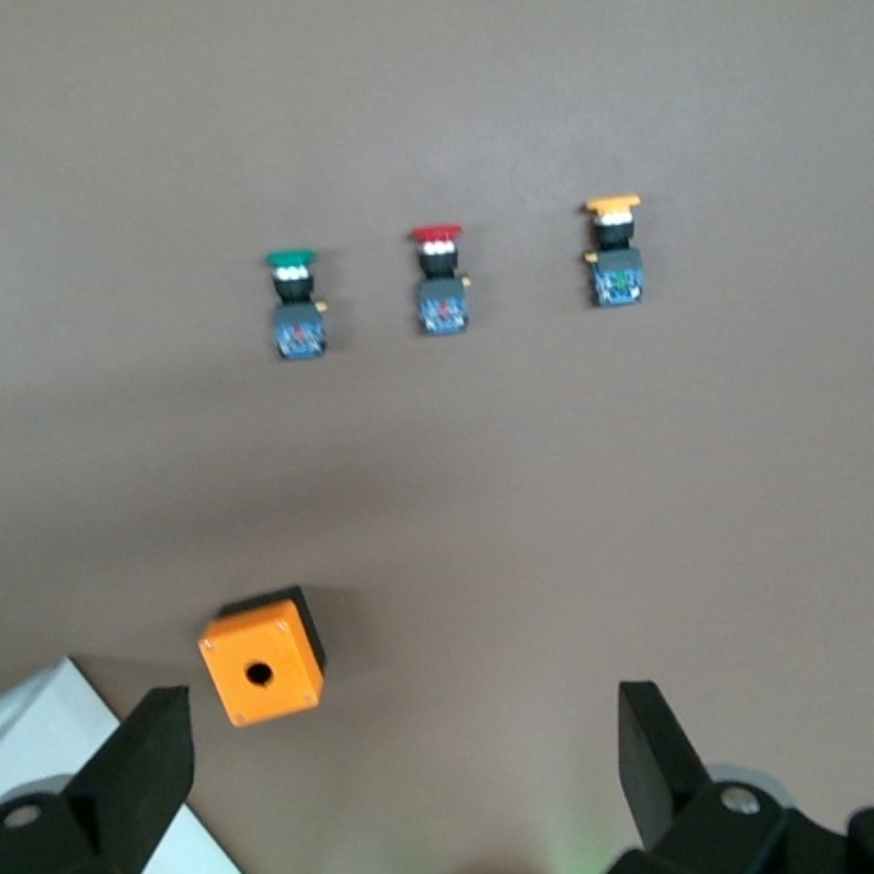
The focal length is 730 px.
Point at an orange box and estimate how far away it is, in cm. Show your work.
Pixel: (263, 649)
Opposite edges: (247, 601), (280, 715)
Size in pixels = √((280 − 247)² + (715 − 601)²) = 119 px
Physical size ≈ 9.4 cm
Distance = focal length × physical size / size in pixels = 730 × 9.4 / 119 = 57.7 cm
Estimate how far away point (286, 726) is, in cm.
64.2
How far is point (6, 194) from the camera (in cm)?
52.8
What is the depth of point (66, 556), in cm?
59.6
